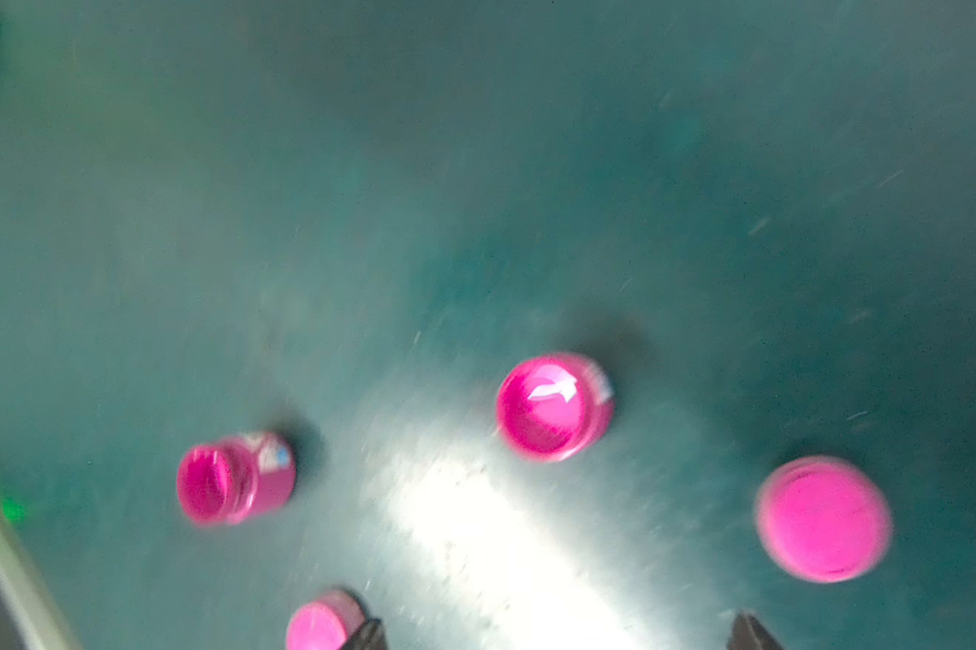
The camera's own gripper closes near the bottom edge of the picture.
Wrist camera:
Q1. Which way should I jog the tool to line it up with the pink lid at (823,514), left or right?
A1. right

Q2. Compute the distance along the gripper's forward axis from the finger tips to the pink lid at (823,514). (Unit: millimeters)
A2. 55

